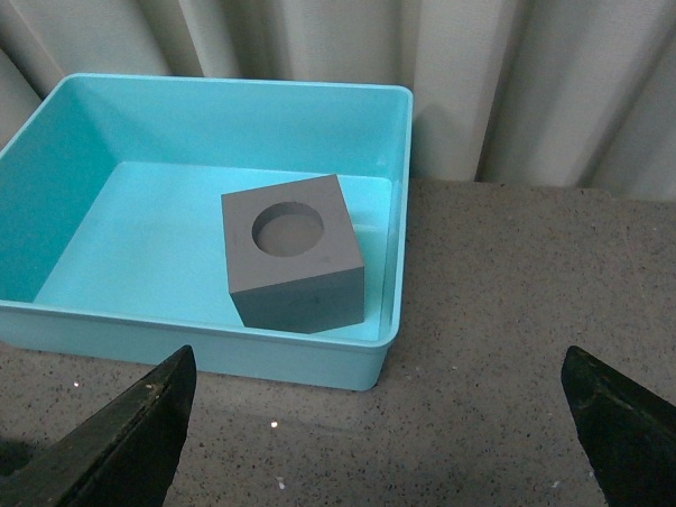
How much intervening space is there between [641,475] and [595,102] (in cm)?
37.0

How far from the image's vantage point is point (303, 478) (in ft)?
0.955

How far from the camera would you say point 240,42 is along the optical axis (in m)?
0.400

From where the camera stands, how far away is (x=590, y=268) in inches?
15.01

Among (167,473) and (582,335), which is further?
(582,335)

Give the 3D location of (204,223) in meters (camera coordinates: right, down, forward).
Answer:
(-0.127, -0.028, 0.425)

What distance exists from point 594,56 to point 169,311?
394 millimetres

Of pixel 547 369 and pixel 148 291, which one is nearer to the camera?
pixel 547 369

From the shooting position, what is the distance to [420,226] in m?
0.417

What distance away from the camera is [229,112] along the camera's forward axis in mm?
417

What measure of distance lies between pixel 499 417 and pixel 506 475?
3.7 cm

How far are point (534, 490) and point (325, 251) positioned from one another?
203 millimetres

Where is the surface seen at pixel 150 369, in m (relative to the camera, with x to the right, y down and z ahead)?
(-0.144, 0.090, 0.341)

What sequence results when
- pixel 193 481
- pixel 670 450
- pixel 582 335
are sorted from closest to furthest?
1. pixel 670 450
2. pixel 193 481
3. pixel 582 335

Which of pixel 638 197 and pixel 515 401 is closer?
pixel 515 401

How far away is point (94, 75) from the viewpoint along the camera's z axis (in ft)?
1.334

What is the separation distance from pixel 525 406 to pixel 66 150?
445 millimetres

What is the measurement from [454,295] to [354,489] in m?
0.168

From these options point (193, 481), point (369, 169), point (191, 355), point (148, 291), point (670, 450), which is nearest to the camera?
point (670, 450)

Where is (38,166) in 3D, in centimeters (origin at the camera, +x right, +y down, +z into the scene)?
(-25.7, -7.5, 37.8)

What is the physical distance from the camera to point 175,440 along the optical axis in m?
0.087

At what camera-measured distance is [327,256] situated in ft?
0.972

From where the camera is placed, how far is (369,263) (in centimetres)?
39.1
